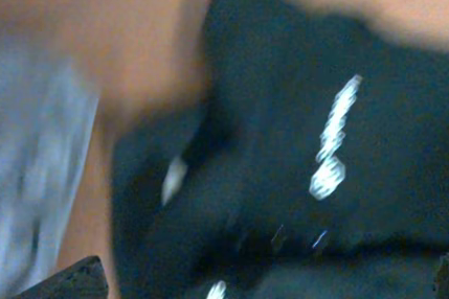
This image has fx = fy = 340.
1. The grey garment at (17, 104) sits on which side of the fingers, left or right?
Left.
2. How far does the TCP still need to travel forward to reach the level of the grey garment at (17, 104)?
11.9 centimetres.
